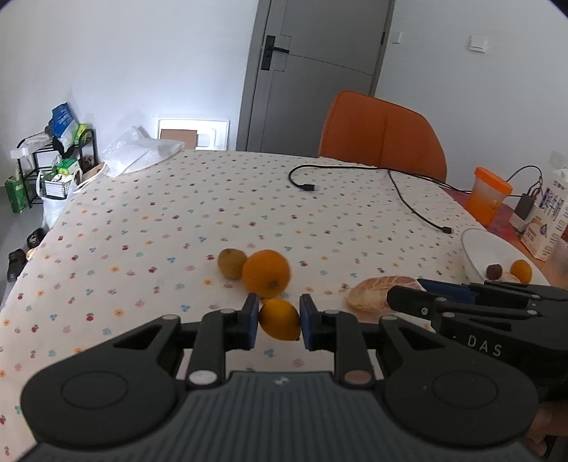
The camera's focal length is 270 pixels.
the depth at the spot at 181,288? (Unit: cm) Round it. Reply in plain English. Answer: Along the camera's viewing axis, the spot at 181,288 is 21 cm out.
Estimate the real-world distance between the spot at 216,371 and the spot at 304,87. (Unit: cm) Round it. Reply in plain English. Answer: The distance of the spot at 216,371 from the spot at 304,87 is about 176 cm.
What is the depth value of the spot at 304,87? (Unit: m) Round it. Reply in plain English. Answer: In camera coordinates, the spot at 304,87 has a depth of 1.50 m.
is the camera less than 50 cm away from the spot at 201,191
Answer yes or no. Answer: yes
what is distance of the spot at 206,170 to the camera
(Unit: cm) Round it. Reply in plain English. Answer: The camera is separated from the spot at 206,170 by 40 cm.
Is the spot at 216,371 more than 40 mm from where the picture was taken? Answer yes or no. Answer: yes
